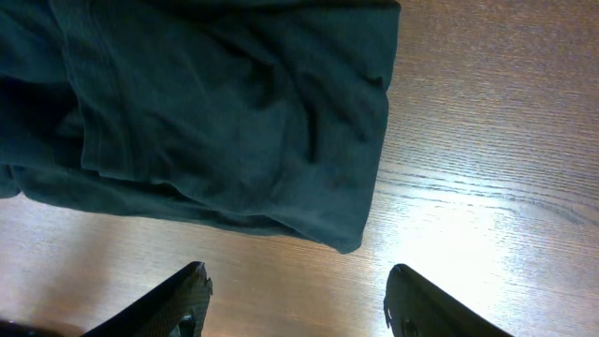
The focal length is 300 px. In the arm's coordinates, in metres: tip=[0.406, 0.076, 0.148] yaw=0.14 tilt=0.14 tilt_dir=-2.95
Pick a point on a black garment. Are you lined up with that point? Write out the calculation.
Black garment: at (194, 109)
Spot straight below the gripper: (324, 138)
Error right in the picture ≈ -0.098 m
Error up in the picture ≈ 0.016 m
Picture right, in the arm's axes = (cos(yaw), sin(yaw)) = (cos(0.14), sin(0.14)) = (0.990, 0.140)
Picture up, in the arm's axes = (-sin(yaw), cos(yaw)) = (-0.140, 0.990)
Move = error right × picture right + error up × picture up = -0.098 × (0.990, 0.140) + 0.016 × (-0.140, 0.990) = (-0.099, 0.002) m
Target = tip + move = (0.406, 0.076) + (-0.099, 0.002) = (0.307, 0.078) m
Distance to move = √((-0.099)² + 0.002²) = 0.099 m
Lined up (within 0.02 m)? 0.099 ≥ 0.02, so no
